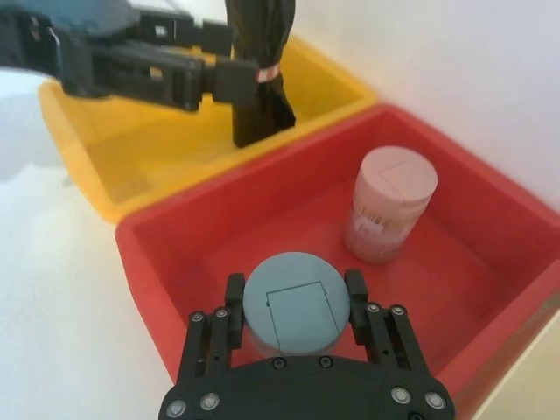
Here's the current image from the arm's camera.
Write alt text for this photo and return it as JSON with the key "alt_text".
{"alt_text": "A black gripper holds a container with a grey-blue lid over a red bin with a pink-lidded container in it, beside a yellow bin."}
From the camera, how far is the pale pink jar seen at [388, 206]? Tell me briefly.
Approximately 21.4 centimetres.
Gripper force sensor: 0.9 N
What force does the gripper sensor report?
0.9 N
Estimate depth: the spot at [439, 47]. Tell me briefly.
Somewhere near 25.1 centimetres.
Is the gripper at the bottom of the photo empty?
No, it isn't.
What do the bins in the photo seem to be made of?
Plastic
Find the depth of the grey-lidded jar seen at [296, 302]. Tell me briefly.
It's 16.0 centimetres away.
